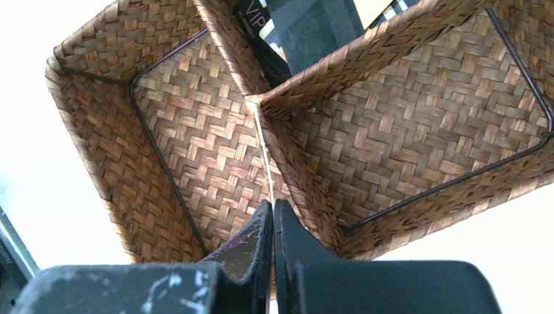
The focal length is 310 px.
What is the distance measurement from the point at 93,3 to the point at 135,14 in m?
0.121

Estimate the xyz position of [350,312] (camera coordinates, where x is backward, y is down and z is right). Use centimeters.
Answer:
(-3.1, 1.5, 0.7)

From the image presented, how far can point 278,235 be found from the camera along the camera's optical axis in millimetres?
100

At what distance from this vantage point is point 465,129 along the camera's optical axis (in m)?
0.201

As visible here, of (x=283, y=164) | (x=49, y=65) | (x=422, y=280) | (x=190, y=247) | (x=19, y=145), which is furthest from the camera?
(x=19, y=145)

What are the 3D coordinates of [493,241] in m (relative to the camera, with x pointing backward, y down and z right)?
(-0.201, 0.056, 0.144)

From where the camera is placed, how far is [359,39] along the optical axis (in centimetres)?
14.6

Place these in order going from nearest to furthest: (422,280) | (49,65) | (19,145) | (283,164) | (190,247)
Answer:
(422,280)
(283,164)
(49,65)
(190,247)
(19,145)

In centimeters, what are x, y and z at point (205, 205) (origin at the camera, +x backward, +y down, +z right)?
(-25.4, 3.9, -5.8)

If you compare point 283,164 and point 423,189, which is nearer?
point 283,164

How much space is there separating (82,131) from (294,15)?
6.18 inches

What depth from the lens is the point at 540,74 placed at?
17.9 centimetres

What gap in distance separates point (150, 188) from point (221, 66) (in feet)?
0.350

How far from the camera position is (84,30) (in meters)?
0.185

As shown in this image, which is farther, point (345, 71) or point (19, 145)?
point (19, 145)

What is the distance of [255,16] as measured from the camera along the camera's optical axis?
8.85 inches

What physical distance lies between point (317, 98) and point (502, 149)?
124 mm

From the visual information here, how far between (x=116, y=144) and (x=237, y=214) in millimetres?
101

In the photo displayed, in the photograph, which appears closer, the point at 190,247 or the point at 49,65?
the point at 49,65

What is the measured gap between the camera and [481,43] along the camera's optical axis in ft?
0.647

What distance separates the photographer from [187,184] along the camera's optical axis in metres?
0.258

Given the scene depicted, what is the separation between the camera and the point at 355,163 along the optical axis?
0.221m

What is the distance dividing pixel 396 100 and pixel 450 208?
0.086 metres
